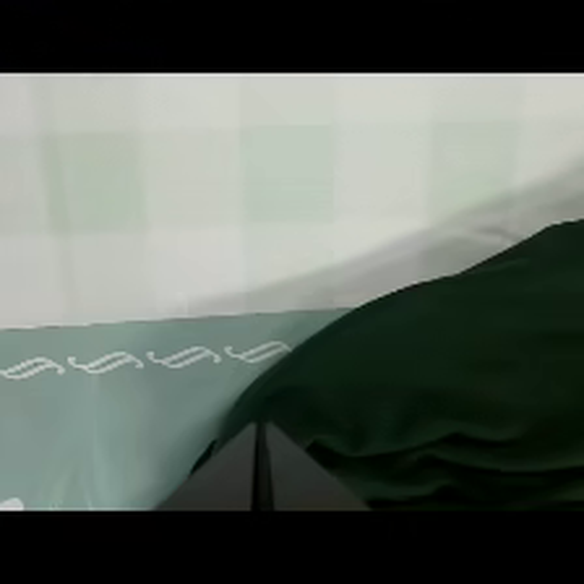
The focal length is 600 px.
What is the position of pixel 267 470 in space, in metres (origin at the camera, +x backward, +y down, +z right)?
(-0.172, 0.042, 0.004)

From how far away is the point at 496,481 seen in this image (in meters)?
0.273

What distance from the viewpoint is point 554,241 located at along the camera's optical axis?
0.266m

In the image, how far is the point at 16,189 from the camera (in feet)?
0.824

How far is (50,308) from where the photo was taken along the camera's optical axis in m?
0.270

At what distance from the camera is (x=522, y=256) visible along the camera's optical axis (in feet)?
0.869

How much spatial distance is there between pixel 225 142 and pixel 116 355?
0.110 meters

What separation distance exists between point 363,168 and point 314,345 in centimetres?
8.1

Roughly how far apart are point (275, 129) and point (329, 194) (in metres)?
0.037

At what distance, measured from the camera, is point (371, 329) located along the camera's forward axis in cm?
26.0

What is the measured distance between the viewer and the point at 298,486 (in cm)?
14.4

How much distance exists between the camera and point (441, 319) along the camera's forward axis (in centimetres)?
25.5

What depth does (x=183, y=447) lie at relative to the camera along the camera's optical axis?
30.1 cm

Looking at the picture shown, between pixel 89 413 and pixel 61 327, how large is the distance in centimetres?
4.6

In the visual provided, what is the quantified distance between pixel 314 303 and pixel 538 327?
0.323 feet

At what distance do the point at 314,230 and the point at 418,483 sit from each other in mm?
123

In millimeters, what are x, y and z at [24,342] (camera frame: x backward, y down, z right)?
(-275, 8, -105)

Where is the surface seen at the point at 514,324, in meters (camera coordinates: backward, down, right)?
(-0.260, 0.000, 0.114)
